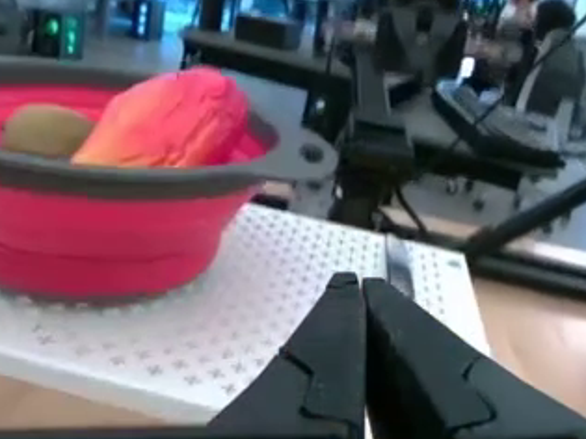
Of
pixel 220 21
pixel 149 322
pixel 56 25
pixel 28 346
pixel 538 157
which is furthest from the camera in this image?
pixel 56 25

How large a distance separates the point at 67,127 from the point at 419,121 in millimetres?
940

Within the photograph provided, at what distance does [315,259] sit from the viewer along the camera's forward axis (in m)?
0.38

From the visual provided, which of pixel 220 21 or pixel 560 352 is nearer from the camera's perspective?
pixel 560 352

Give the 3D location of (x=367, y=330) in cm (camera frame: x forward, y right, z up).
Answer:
(8.6, 1.1, -1.6)

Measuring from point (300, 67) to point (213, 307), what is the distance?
87.5 centimetres

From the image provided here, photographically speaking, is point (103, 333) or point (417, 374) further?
point (103, 333)

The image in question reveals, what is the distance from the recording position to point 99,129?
0.892 ft

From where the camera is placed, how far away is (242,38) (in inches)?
46.33

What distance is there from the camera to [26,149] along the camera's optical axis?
0.29 metres

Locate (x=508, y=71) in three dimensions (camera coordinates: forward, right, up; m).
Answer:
(0.527, 0.192, 0.132)

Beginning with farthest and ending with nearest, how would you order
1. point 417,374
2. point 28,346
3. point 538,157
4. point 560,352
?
1. point 538,157
2. point 560,352
3. point 28,346
4. point 417,374

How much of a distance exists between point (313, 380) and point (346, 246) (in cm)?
33.7

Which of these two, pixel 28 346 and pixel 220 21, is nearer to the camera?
pixel 28 346

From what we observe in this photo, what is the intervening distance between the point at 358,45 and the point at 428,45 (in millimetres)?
69

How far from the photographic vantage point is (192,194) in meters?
0.24

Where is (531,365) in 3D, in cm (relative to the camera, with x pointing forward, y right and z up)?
(57.0, 22.5, -13.7)

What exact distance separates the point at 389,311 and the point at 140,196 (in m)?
0.16

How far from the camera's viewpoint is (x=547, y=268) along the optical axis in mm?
755

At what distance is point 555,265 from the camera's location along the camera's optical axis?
76.1 centimetres

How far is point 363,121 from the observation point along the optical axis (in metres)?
0.72

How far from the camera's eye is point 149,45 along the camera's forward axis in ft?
15.20

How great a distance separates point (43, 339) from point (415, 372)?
22.2 centimetres
